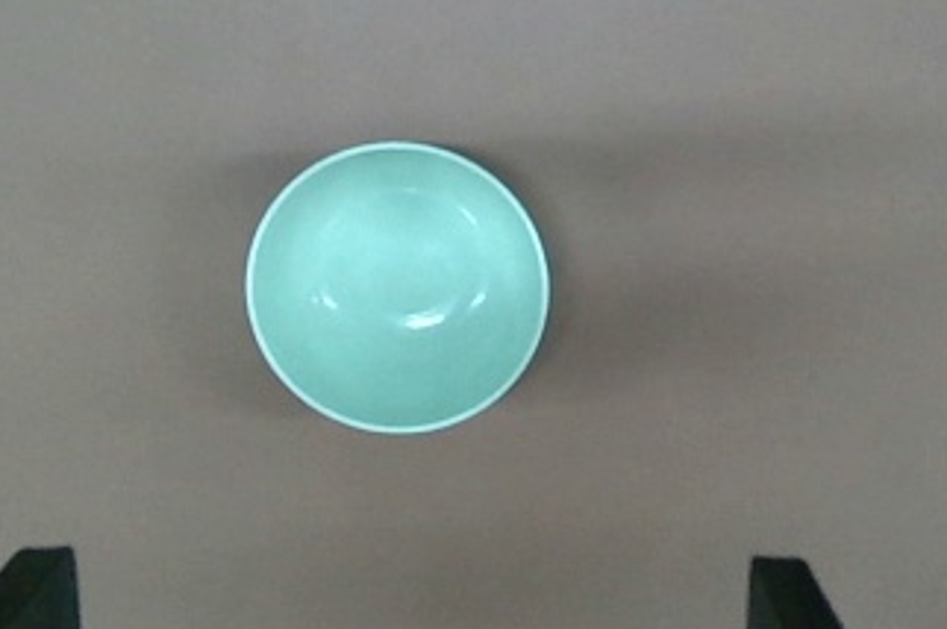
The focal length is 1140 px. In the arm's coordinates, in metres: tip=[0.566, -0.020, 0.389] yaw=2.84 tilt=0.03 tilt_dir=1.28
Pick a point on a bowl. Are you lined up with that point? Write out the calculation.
Bowl: pixel (395, 286)
Where the gripper would land: (467, 176)
Offset right in the image ≈ -0.036 m
Offset up in the image ≈ -0.056 m
Image right, in the arm's axes = (cos(yaw), sin(yaw)) = (cos(2.84), sin(2.84)) = (-0.955, 0.297)
Image up, in the arm's axes = (-sin(yaw), cos(yaw)) = (-0.297, -0.955)
Move = offset right × image right + offset up × image up = -0.036 × (-0.955, 0.297) + (-0.056) × (-0.297, -0.955) = (0.051, 0.043) m
New position = tip + move = (0.566, -0.020) + (0.051, 0.043) = (0.617, 0.023) m
Distance to move = √(0.051² + 0.043²) = 0.067 m
Lined up (within 0.02 m)? 0.067 ≥ 0.02, so no
